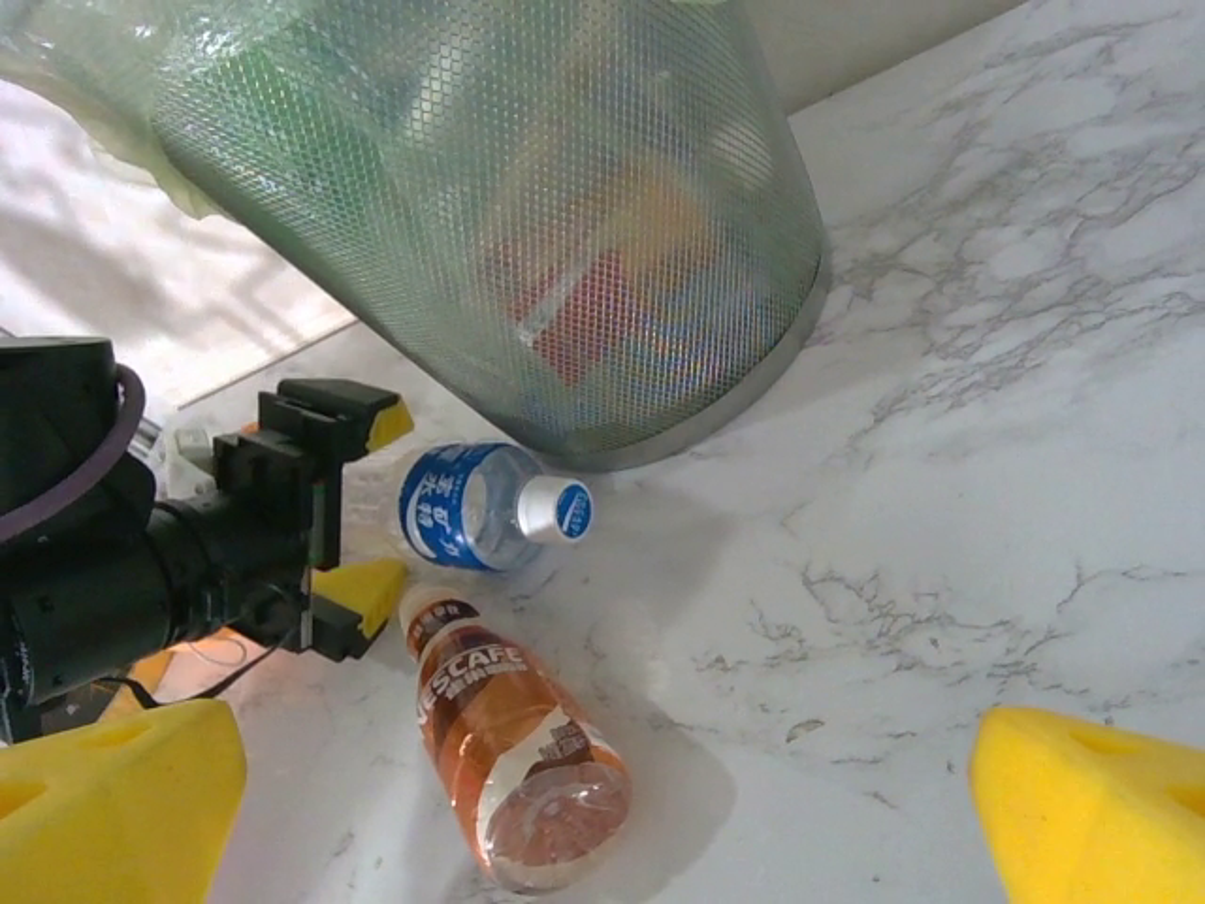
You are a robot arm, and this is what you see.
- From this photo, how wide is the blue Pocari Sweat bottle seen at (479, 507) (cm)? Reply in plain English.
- The blue Pocari Sweat bottle seen at (479, 507) has a width of 6.1 cm.
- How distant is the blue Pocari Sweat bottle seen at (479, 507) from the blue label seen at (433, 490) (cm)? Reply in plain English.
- Measured point to point, the blue label seen at (433, 490) and the blue Pocari Sweat bottle seen at (479, 507) are 2.6 cm apart.
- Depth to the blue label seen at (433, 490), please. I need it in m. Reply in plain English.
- In this image, the depth of the blue label seen at (433, 490) is roughly 0.350 m.
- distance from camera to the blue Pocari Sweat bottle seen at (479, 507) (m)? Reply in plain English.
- In camera coordinates, the blue Pocari Sweat bottle seen at (479, 507) has a depth of 0.340 m.
